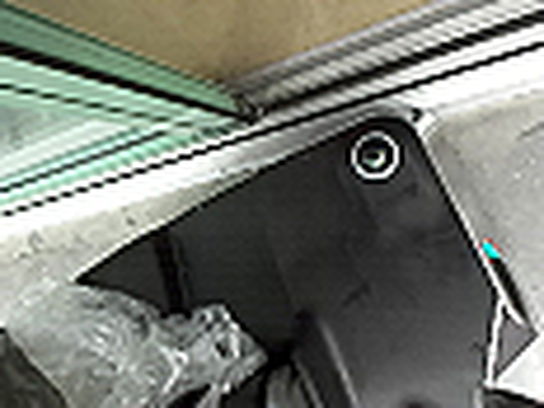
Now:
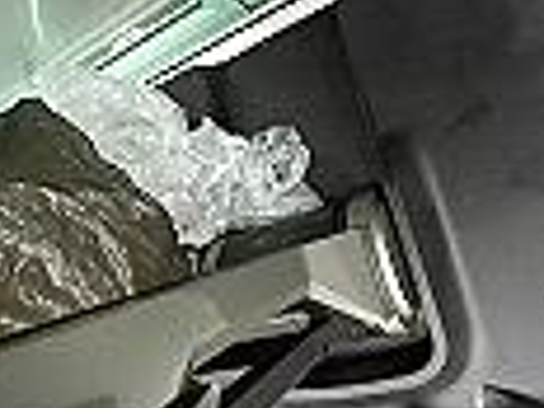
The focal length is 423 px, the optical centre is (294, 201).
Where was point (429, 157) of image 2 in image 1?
[330, 330]
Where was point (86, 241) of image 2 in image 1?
out of view
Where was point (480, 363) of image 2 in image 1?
out of view
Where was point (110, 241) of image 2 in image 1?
out of view
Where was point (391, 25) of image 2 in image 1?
[290, 220]
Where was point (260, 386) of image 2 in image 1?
out of view
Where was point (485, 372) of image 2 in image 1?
out of view
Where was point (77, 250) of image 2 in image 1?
out of view
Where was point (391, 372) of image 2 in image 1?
out of view
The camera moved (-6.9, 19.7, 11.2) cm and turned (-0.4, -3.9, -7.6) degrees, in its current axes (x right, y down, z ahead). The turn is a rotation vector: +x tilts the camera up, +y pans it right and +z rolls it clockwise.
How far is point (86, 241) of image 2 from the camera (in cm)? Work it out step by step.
Match in image 1: out of view, so can't triangulate
Depth ≈ 32.2 cm
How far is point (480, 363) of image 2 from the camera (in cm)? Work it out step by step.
Match in image 1: out of view, so can't triangulate
Depth ≈ 36.9 cm
